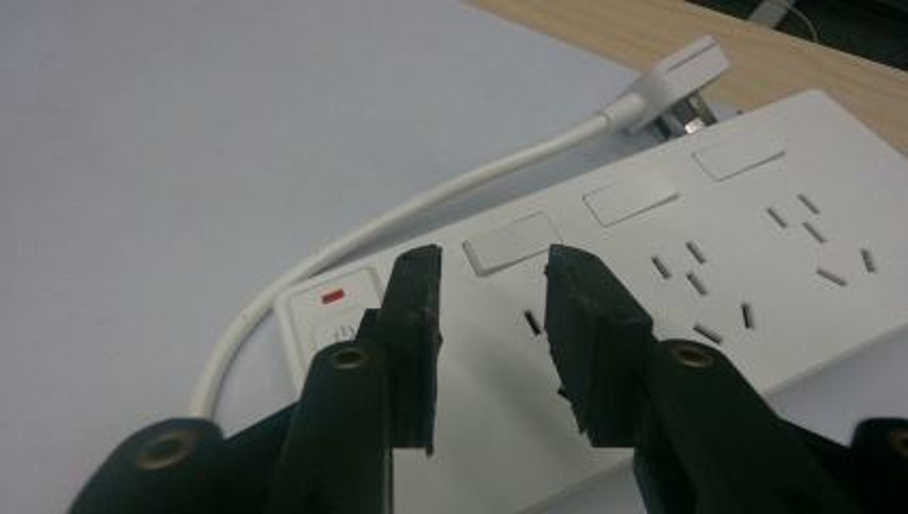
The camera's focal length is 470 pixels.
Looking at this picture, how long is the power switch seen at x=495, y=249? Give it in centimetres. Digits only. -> 2.9
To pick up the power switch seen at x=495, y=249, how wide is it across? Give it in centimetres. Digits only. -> 1.2
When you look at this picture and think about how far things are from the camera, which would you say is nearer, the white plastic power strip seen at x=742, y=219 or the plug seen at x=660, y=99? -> white plastic power strip
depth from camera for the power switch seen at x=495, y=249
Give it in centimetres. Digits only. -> 14.6
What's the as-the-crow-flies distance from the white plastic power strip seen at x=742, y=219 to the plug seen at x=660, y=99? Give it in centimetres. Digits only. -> 5.6
